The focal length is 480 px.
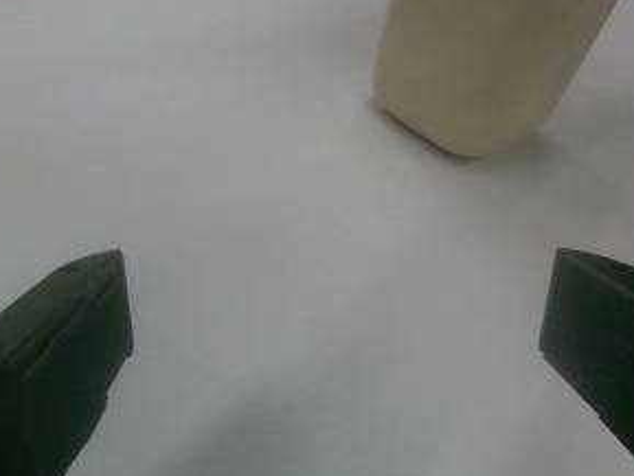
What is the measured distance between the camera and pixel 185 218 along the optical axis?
7.60 inches

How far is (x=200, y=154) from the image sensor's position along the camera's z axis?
0.222m

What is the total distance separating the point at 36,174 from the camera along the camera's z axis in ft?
0.649

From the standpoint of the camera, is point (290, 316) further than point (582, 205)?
No

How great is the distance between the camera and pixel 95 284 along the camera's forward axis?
0.075m

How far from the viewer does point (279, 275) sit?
18.0cm

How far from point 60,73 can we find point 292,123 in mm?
132

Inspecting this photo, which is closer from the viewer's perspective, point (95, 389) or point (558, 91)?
point (95, 389)

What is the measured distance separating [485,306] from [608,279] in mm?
113

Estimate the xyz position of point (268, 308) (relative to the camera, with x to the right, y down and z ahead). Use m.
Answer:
(-0.018, 0.025, 0.169)

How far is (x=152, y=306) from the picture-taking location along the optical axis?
16.3 cm

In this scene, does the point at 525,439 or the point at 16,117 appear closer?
the point at 525,439

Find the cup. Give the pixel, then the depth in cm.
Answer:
(488, 60), 20.4 cm

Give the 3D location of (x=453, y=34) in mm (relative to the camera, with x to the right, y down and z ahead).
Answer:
(58, -88, 208)

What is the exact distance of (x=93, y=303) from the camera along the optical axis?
7.4cm

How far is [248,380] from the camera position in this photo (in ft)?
0.491

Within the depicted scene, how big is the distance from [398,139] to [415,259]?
0.084 m
